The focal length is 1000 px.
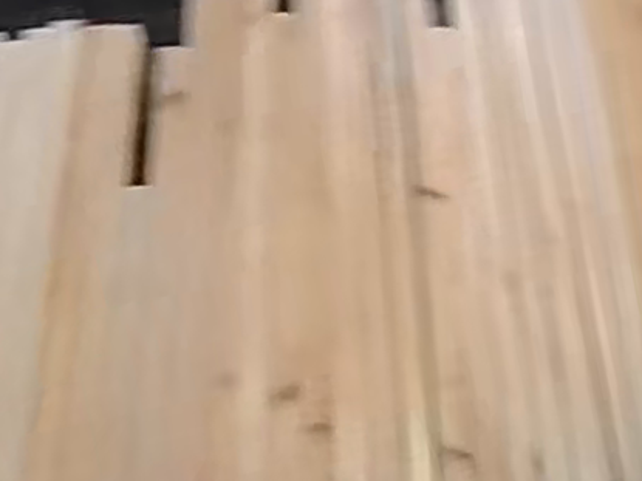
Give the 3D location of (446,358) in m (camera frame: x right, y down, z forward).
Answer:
(0.073, 0.068, 0.575)

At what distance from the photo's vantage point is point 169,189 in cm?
65.9

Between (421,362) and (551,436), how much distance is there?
87 mm

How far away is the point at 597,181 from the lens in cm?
63.3

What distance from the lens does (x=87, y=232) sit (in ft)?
2.14

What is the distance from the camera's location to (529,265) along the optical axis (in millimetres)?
605

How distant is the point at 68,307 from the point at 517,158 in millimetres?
293

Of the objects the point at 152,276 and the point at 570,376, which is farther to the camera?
the point at 152,276

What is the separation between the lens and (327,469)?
0.55m

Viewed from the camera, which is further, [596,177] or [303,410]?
[596,177]

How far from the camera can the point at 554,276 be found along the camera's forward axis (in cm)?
59.9

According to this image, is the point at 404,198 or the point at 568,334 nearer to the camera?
the point at 568,334

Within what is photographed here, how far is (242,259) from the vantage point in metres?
0.62

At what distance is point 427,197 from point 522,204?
0.06 m

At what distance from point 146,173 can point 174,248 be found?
0.06 meters

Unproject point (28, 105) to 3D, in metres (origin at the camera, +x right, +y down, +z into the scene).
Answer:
(-0.191, -0.087, 0.712)

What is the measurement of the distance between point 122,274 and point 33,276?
2.19 inches

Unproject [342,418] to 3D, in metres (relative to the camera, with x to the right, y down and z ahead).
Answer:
(0.012, 0.100, 0.563)

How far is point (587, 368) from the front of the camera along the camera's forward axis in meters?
0.56

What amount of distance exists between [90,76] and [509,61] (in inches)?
11.23

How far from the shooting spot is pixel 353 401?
568mm
